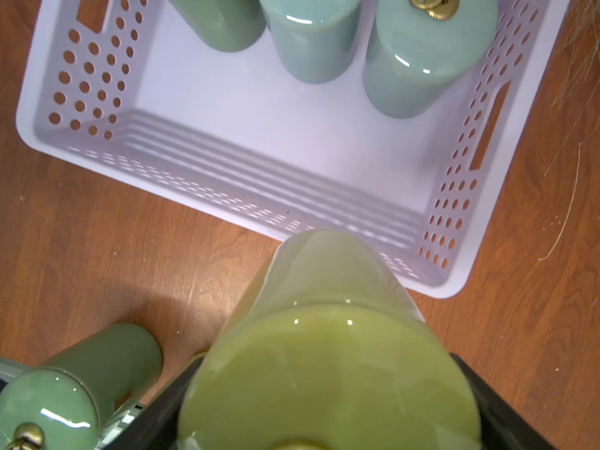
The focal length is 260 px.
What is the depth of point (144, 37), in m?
0.244
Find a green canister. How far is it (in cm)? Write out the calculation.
Pixel: (63, 402)
Edge pixels: (57, 354), (101, 432)
Size in the image = √((101 - 57)² + (432 - 354)²) = 90 px
Actual size ≈ 6.8 cm
Depth = focal length × actual size / size in the image = 260 × 6.8 / 90 = 19.6 cm
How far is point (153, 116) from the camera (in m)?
0.257
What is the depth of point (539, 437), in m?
0.062
